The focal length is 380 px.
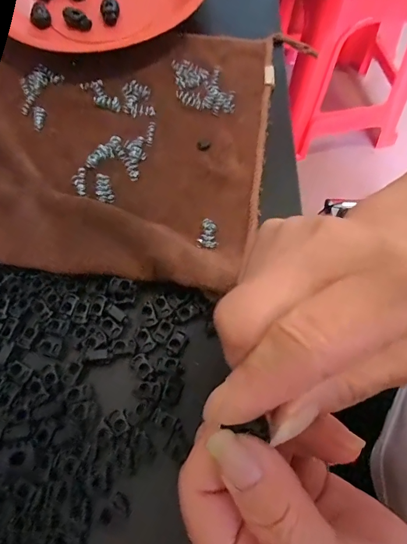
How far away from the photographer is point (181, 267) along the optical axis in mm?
220

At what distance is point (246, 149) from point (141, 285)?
0.13 m

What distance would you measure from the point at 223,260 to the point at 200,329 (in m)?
0.04

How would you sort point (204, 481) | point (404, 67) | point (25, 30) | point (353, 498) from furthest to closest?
1. point (404, 67)
2. point (25, 30)
3. point (353, 498)
4. point (204, 481)

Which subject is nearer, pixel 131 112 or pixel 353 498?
pixel 353 498

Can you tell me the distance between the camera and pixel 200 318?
22.4 cm

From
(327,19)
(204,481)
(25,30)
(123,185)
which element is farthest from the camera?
(327,19)

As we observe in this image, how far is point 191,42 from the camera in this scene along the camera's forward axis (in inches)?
12.48

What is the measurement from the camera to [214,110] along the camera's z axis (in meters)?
0.29

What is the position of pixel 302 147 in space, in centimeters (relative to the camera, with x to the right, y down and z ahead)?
(31.2, -39.3, 118.9)

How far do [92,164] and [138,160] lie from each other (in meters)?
0.03

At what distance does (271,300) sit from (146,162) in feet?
0.58

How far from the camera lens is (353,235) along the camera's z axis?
0.437ft

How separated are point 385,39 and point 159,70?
105.8cm

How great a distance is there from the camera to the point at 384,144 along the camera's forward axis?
3.898 ft

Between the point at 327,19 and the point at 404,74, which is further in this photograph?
the point at 404,74

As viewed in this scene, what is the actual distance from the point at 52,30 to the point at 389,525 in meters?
0.42

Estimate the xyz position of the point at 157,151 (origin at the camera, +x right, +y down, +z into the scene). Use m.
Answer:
(-0.034, -0.088, 0.274)

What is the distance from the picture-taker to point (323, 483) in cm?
16.8

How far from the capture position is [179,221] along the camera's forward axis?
249 millimetres

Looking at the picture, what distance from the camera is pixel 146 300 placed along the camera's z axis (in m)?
0.23

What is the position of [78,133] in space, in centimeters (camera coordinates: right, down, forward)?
(-9.4, -10.4, 28.2)

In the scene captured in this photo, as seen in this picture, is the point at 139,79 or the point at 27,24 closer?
the point at 139,79
